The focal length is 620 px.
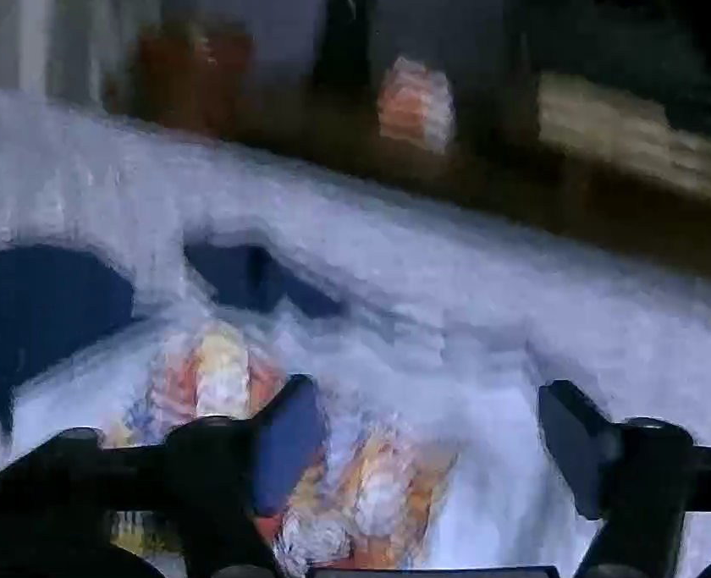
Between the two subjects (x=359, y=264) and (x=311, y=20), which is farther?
(x=311, y=20)

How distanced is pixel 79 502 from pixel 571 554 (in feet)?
0.896

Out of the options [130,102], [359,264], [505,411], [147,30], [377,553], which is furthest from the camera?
[130,102]

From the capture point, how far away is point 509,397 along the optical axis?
378 mm

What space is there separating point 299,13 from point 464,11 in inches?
15.41

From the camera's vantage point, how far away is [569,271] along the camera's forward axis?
514mm

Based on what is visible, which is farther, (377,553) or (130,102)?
(130,102)

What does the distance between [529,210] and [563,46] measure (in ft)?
0.986

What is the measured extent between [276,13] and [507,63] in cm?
56.2

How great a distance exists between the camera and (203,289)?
420mm

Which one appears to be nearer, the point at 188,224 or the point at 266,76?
the point at 188,224

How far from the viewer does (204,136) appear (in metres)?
1.187

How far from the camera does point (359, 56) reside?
1200 millimetres

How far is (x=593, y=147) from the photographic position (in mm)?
897

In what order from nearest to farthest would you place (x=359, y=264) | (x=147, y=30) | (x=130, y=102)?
(x=359, y=264) < (x=147, y=30) < (x=130, y=102)

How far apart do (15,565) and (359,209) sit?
1.641ft

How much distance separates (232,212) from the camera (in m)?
0.506

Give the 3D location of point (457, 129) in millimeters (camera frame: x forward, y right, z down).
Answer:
(1193, 196, -312)

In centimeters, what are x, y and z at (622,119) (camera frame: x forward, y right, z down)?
(97.9, 45.2, -28.7)

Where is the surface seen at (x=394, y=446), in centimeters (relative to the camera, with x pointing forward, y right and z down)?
(33.1, 2.0, 8.4)

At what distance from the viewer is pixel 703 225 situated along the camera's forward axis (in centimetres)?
91.8

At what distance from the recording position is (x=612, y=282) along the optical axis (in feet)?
1.675

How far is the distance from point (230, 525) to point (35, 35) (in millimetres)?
1450
